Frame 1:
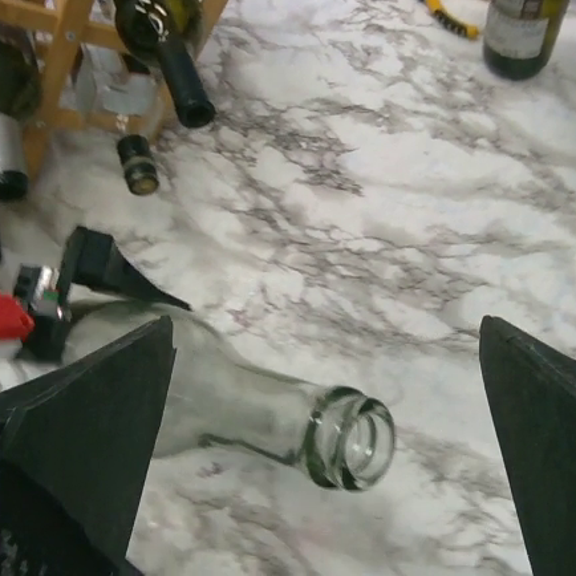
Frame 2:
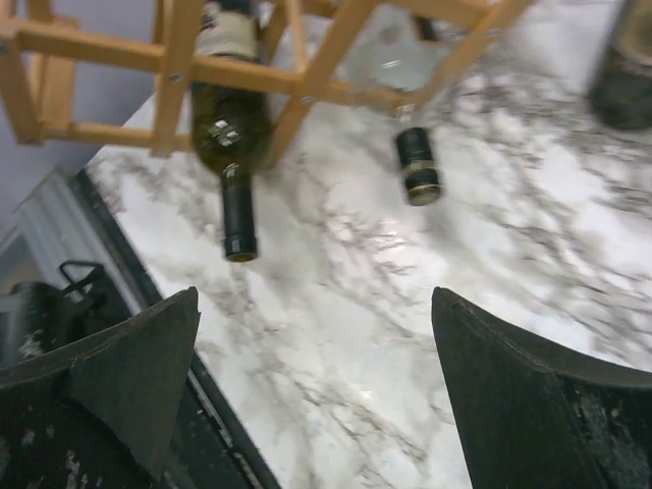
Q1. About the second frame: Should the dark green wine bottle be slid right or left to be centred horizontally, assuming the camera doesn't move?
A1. Left.

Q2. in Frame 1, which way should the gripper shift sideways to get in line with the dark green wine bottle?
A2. Left.

